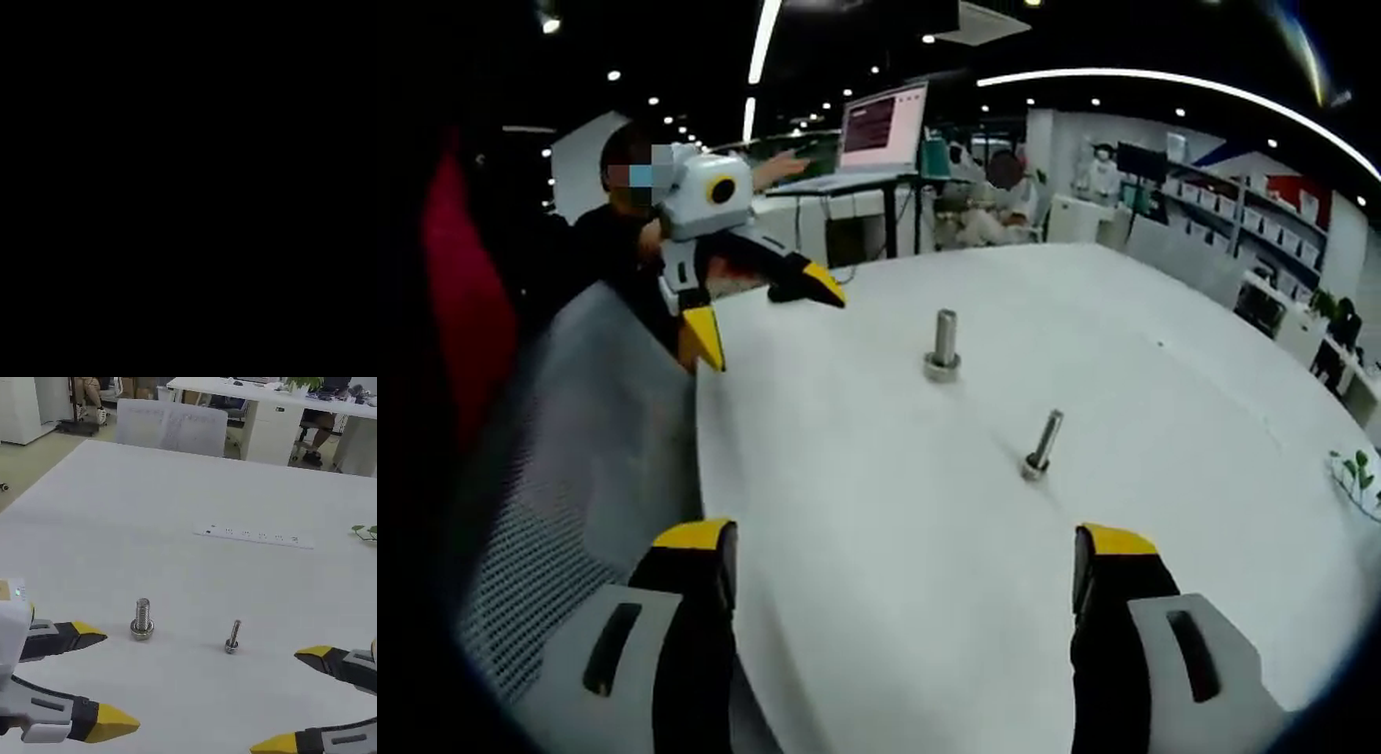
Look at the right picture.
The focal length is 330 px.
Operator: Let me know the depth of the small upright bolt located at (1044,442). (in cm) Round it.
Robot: 21 cm
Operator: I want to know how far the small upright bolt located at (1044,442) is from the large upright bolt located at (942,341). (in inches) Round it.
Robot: 5 in
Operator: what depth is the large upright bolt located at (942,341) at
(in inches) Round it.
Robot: 12 in
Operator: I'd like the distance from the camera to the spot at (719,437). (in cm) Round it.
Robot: 26 cm
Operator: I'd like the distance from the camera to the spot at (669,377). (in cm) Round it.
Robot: 31 cm
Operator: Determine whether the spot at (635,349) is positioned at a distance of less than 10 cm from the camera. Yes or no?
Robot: No
